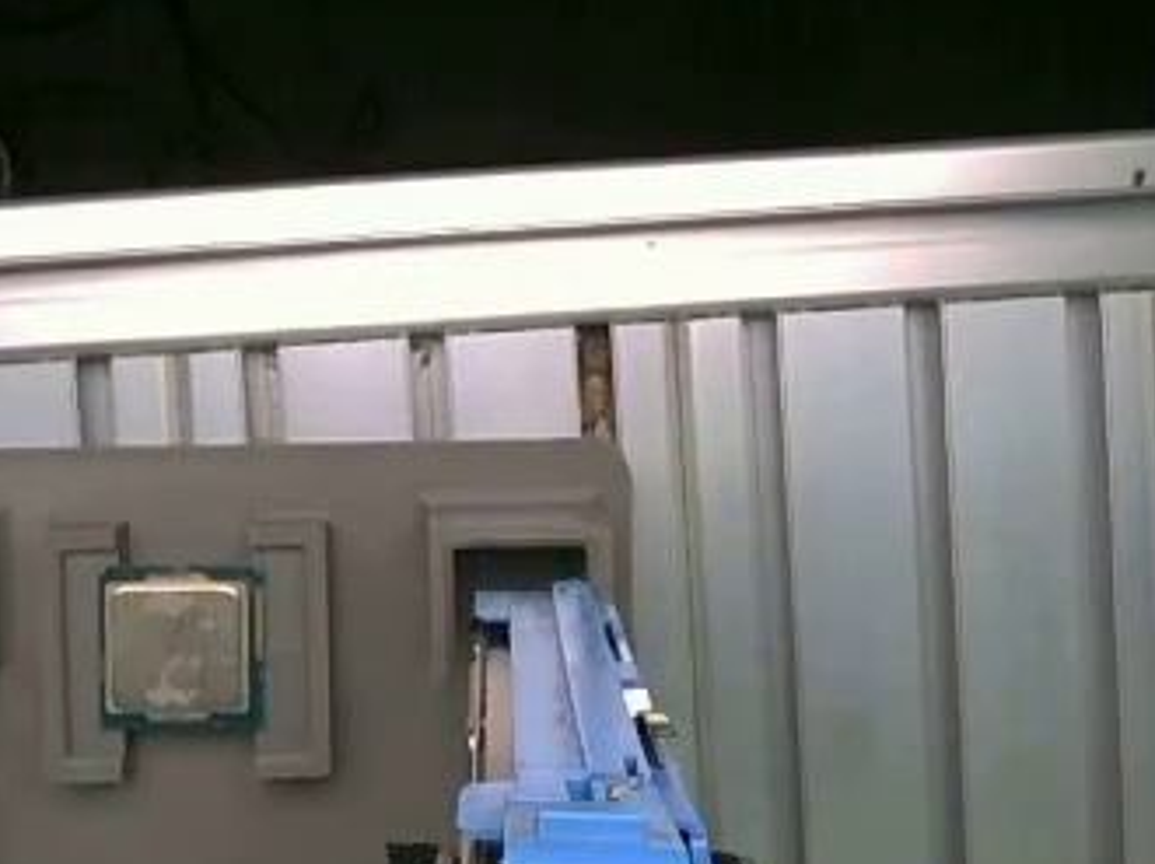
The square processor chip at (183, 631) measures 35mm across.
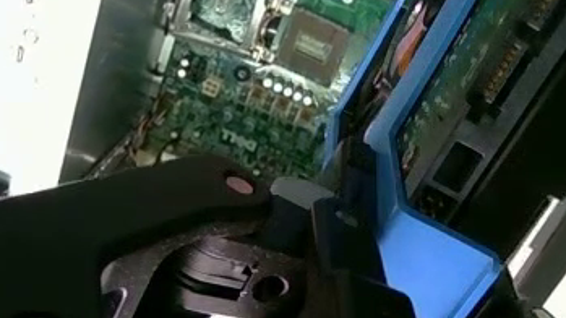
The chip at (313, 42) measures 42mm across.
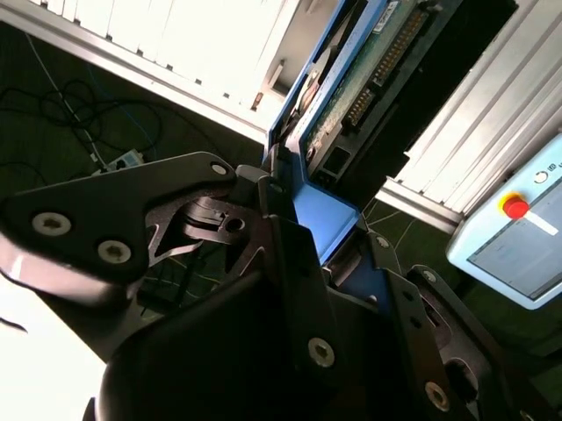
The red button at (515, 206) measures 30mm across.
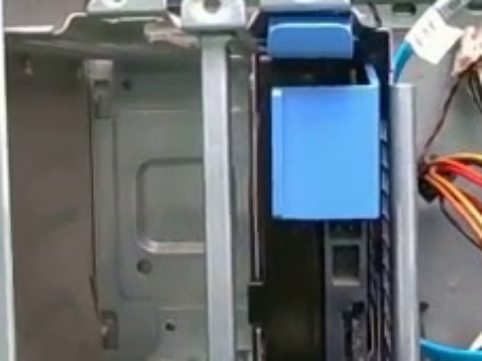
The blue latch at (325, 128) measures 21mm across.
